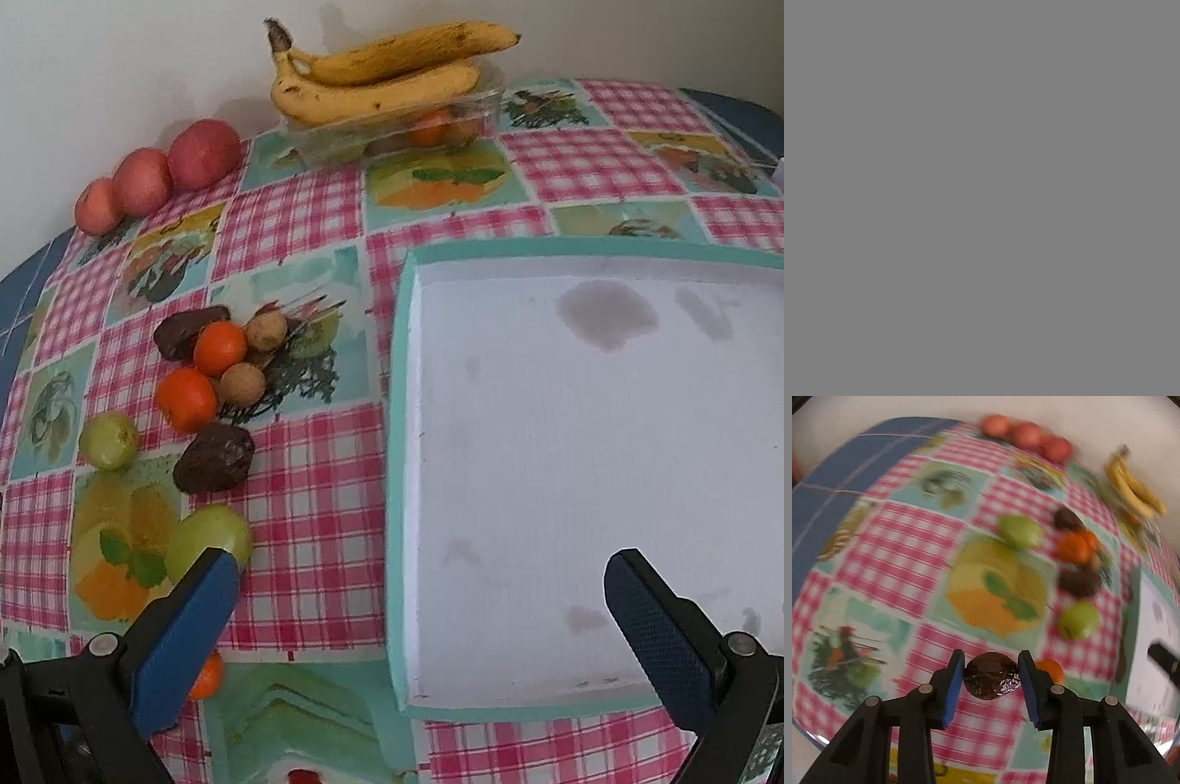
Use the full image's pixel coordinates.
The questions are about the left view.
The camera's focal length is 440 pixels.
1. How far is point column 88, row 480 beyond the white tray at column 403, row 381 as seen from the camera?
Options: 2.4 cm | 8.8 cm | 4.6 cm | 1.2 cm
4.6 cm
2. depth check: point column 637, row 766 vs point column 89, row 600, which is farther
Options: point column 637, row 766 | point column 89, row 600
point column 89, row 600
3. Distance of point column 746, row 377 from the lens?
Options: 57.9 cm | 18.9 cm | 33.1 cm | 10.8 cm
18.9 cm
